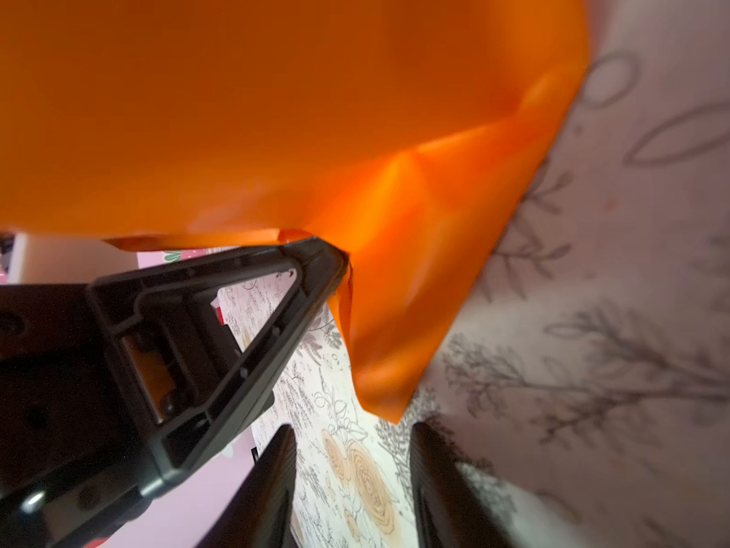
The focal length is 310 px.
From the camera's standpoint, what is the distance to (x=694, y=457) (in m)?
0.043

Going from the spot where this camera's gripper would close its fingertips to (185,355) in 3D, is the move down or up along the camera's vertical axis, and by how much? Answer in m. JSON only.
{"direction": "up", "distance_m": 0.022}

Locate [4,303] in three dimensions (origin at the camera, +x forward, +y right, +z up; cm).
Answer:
(7.7, -9.5, -0.7)

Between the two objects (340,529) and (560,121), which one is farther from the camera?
(340,529)

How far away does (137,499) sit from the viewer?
9.5 centimetres

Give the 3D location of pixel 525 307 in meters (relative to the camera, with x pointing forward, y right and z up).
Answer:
(0.059, 0.030, -0.006)

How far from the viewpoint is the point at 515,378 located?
64mm

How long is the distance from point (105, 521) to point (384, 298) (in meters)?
0.102

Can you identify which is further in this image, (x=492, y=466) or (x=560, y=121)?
(x=492, y=466)

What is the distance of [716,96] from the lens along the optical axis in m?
0.034

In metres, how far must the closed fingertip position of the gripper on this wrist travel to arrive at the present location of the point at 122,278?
0.088

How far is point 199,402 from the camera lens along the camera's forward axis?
0.099 m

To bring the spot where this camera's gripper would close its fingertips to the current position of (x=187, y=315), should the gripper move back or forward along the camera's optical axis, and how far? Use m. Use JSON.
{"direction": "forward", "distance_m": 0.019}

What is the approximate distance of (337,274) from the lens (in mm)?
103

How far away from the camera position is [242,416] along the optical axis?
0.101 meters

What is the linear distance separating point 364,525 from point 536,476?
0.133 metres

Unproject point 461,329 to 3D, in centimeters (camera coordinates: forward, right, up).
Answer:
(7.3, 2.3, -1.2)

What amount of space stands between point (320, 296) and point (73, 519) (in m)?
0.085

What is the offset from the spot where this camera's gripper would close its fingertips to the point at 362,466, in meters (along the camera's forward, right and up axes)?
(0.051, 0.003, -0.036)

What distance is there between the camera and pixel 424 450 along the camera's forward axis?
0.082 metres

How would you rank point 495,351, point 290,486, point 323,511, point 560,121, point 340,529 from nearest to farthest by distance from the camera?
point 560,121 < point 495,351 < point 290,486 < point 340,529 < point 323,511

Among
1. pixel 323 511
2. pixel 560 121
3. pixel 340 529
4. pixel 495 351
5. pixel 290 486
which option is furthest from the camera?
pixel 323 511

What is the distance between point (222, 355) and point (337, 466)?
103 millimetres

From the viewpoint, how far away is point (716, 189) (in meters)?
0.036

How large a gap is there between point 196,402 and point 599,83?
0.121 metres

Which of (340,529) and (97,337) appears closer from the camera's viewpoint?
(97,337)

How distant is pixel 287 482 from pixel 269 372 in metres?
0.031
